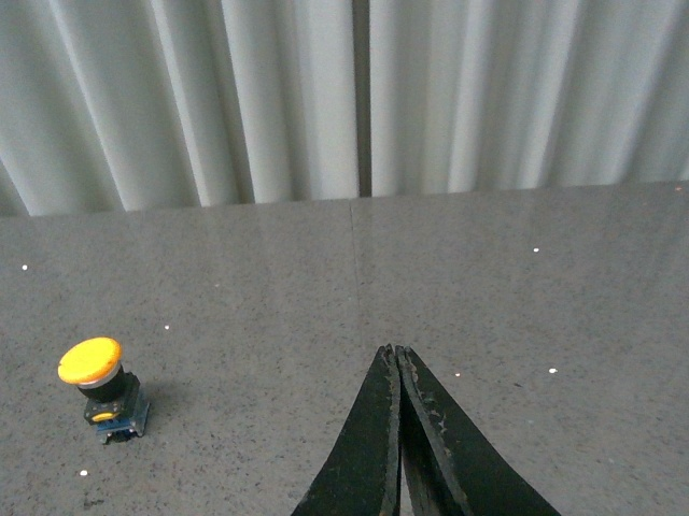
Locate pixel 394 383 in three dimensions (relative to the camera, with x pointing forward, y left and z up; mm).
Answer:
(82, -10, -23)

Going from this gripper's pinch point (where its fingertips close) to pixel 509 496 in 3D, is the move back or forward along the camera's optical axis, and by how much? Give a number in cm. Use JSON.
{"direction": "back", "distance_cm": 4.2}

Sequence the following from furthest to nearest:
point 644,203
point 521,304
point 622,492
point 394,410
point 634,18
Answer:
point 644,203
point 634,18
point 521,304
point 622,492
point 394,410

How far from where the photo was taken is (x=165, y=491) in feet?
0.95

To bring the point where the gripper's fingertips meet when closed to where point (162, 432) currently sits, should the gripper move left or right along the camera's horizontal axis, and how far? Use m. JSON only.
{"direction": "left", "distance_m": 0.149}

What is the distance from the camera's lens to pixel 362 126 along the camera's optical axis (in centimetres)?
62.7

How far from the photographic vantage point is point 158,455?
31.2cm

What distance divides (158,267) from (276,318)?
0.604 feet

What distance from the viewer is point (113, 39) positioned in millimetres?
534

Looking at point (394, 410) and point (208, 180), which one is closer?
point (394, 410)

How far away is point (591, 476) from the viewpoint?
0.952ft

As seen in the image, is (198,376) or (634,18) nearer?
(198,376)

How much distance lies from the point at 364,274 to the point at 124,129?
0.40 metres

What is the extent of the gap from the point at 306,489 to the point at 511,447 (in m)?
0.15

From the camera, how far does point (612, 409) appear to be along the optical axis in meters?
0.34

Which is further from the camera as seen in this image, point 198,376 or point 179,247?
point 179,247

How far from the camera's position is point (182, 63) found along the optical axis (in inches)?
21.52

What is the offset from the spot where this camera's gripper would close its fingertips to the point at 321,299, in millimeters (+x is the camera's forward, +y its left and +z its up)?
(358, 33, -16)

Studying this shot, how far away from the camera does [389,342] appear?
15.88 inches

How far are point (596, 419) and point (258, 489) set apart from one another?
258mm

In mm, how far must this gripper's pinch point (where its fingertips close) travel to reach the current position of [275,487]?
236

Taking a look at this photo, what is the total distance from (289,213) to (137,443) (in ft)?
1.25

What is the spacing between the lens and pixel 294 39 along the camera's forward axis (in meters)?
0.56

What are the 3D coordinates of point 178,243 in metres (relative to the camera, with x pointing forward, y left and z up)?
(0.563, 0.219, 0.026)

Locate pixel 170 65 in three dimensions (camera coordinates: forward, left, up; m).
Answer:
(0.548, 0.224, 0.256)

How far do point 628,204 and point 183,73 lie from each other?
651 mm

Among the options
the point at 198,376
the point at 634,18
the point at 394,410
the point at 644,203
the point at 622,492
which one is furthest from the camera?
the point at 644,203
